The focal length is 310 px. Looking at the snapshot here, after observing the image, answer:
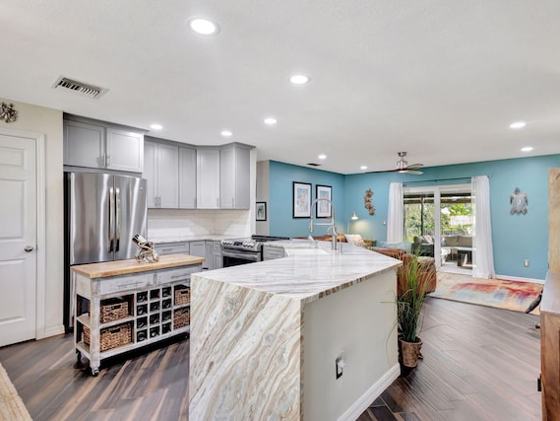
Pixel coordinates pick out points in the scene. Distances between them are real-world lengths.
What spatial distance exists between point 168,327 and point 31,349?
51.4 inches

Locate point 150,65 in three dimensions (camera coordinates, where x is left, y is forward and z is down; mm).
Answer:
(939, 2291, -1049)

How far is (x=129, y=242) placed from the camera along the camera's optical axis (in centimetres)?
372

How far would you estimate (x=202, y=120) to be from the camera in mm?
3666

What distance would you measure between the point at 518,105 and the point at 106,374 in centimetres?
437

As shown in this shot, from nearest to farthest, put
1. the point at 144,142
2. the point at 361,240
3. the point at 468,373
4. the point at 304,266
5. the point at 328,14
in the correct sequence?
the point at 328,14, the point at 304,266, the point at 468,373, the point at 144,142, the point at 361,240

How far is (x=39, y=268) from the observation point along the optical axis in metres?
3.25

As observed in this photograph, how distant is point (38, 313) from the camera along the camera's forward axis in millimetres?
3251

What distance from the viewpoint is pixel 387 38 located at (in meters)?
1.87

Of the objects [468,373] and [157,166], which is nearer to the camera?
[468,373]

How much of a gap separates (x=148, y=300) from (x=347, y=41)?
101 inches

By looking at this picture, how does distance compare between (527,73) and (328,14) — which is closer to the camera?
(328,14)

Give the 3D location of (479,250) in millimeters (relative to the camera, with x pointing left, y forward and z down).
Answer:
(-4017, 6149, 808)

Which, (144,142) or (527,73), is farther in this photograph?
(144,142)

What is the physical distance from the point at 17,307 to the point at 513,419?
4.24 metres

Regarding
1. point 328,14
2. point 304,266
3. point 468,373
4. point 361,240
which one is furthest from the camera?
point 361,240

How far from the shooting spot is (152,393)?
2.24m

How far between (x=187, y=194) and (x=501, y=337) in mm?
4454

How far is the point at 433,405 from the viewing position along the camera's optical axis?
209cm

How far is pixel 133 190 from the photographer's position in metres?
3.75

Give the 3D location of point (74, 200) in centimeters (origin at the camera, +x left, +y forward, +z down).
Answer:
(216, 335, -10)

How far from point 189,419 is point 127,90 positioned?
258 cm

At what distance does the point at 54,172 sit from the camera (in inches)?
133
